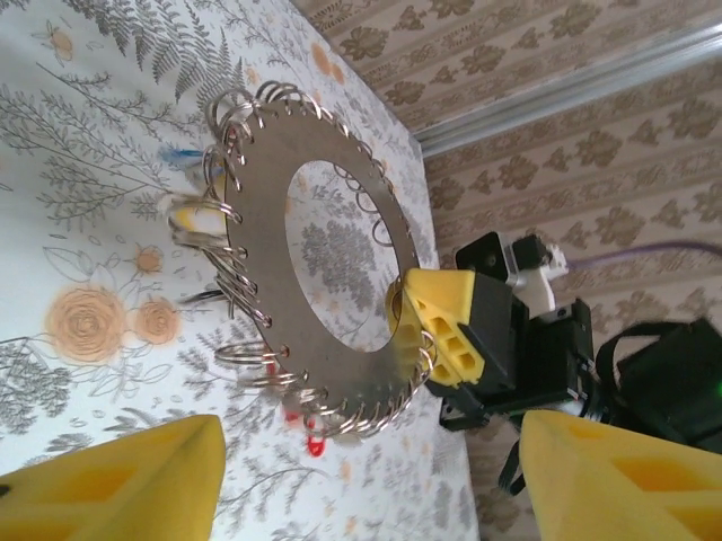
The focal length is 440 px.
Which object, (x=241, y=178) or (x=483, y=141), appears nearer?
(x=241, y=178)

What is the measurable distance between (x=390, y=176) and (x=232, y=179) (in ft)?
1.795

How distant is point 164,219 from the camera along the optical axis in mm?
288

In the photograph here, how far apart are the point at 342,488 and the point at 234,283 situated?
0.327m

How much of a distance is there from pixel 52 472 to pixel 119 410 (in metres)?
0.192

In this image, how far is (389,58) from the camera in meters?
0.671

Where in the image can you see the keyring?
[257,255]

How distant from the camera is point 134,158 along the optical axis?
278 mm

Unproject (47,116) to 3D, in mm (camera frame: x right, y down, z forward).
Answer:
(-172, -84, 236)

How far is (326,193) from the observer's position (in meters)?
0.485

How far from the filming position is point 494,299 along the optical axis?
0.239m

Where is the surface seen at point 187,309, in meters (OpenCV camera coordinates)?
(-0.117, 0.025, 0.290)

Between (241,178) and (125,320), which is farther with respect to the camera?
(125,320)

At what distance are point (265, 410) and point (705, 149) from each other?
0.742m

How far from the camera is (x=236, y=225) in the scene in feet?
0.450

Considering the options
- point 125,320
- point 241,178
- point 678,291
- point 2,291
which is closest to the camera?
point 241,178

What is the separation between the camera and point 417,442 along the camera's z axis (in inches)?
21.86

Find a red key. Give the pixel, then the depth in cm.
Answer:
(317, 445), 37.6 cm

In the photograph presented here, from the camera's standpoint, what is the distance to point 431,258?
755 mm
